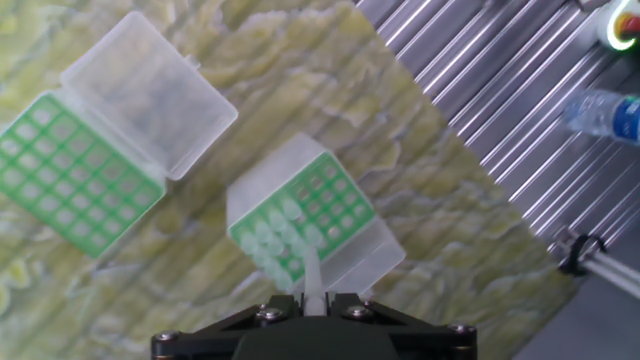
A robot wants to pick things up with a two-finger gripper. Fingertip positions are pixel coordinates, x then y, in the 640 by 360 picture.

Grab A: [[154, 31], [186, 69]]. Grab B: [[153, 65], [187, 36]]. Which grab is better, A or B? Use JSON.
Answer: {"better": "B", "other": "blocked"}

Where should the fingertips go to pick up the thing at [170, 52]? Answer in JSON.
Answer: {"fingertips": [[162, 63], [180, 40]]}

